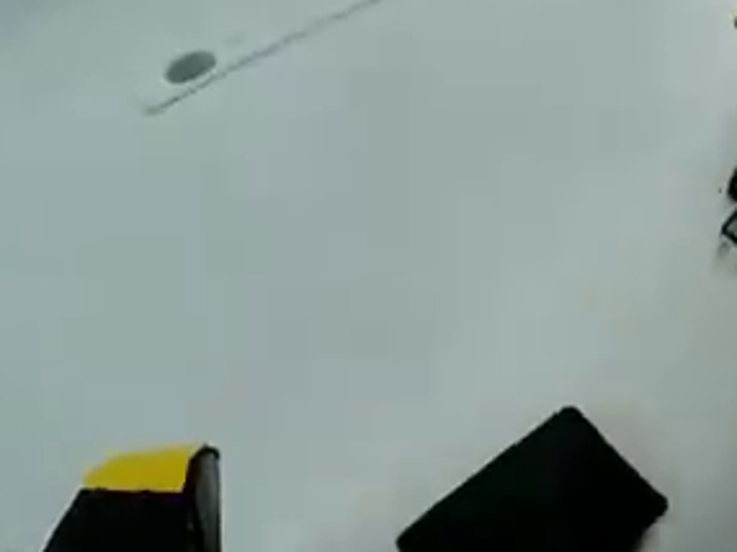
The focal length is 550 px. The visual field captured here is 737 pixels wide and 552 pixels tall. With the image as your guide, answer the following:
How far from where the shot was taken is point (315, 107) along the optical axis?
336mm

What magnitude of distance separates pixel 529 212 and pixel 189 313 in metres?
0.17

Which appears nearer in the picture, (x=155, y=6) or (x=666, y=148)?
(x=666, y=148)

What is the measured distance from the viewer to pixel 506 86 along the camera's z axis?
331 millimetres

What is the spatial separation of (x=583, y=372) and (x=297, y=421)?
0.382ft

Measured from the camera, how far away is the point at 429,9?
40.8cm

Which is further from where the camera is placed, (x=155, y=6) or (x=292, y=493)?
(x=155, y=6)

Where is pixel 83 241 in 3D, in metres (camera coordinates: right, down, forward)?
(-0.166, -0.013, 0.286)

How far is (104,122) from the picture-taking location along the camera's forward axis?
0.36 metres

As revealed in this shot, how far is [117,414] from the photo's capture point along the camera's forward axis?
0.22m

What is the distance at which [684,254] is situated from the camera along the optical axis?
0.771 feet

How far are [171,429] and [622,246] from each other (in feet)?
0.73

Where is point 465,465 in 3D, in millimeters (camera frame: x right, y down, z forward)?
(33, 71, 194)

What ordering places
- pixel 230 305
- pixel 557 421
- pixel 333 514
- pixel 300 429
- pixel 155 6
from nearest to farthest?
1. pixel 557 421
2. pixel 333 514
3. pixel 300 429
4. pixel 230 305
5. pixel 155 6

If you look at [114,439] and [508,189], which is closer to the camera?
[114,439]

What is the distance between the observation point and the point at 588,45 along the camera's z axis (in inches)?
14.05

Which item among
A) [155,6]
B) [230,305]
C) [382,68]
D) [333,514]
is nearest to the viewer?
[333,514]

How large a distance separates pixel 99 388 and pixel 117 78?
0.902ft

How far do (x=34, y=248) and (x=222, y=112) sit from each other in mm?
153

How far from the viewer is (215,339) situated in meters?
0.24

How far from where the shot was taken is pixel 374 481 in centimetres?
19.5

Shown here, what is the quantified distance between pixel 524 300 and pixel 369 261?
73 mm

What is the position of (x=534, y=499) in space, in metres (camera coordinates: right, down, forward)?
(0.048, 0.071, 0.155)
